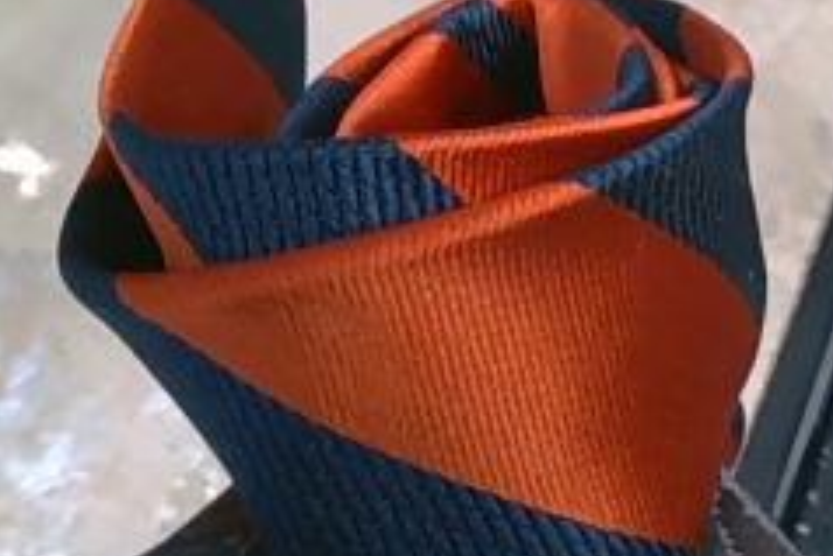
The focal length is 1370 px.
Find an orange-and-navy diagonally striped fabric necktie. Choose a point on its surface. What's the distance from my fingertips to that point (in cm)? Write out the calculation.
Where the fingertips would meet: pixel (500, 457), depth: about 14.8 cm
Orange-and-navy diagonally striped fabric necktie: pixel (439, 288), depth: about 9.5 cm
Forward = object depth - fingertip depth = 9.5 - 14.8 = -5.3 cm
Right of the fingertips: about -0.1 cm
Down from the fingertips: about -2.0 cm
Straight-line distance = sqrt(forward^2 + right^2 + down^2) = sqrt((-5.3)^2 + (-0.1)^2 + (-2.0)^2) = 5.7 cm
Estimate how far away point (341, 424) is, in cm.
9.8
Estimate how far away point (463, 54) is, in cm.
14.3
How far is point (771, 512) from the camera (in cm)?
47.5
